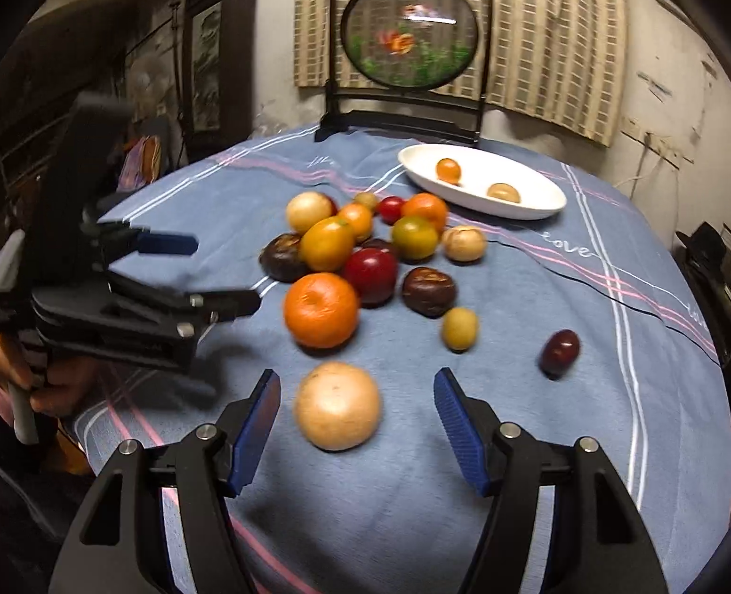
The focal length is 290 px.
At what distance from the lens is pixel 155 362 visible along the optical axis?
0.303 ft

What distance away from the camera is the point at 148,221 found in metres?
0.310

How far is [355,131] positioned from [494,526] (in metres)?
0.742

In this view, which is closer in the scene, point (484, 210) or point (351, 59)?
point (484, 210)

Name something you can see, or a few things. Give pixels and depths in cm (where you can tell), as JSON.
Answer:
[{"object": "white oval dish", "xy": [528, 211], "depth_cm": 27.9}, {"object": "big orange", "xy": [321, 310], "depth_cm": 15.7}, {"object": "tan round fruit", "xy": [336, 406], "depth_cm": 12.1}, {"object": "small yellow fruit", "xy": [459, 327], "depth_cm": 17.2}, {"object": "black stand", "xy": [410, 44]}]

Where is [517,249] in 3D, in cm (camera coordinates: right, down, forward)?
(15.3, -4.8, 26.1)

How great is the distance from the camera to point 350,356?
0.571ft

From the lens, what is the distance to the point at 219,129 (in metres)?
1.339

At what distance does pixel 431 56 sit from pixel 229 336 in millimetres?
621

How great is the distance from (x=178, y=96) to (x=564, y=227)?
2.237m

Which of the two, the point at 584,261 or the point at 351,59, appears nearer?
the point at 584,261

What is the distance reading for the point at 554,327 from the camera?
192 millimetres

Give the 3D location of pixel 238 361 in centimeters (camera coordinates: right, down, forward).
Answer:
(-7.7, 3.9, 16.2)

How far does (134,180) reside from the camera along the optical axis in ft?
4.659

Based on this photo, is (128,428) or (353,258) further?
(353,258)

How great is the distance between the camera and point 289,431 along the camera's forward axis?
0.441 ft

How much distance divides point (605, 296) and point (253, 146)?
63.0 centimetres

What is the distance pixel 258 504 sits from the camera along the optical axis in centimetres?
10.1
